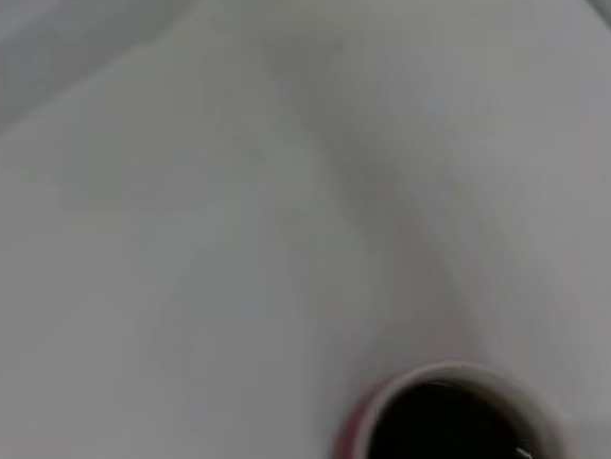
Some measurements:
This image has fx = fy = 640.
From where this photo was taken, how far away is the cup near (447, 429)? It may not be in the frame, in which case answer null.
29.5cm.
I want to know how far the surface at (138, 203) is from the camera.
35.8cm.
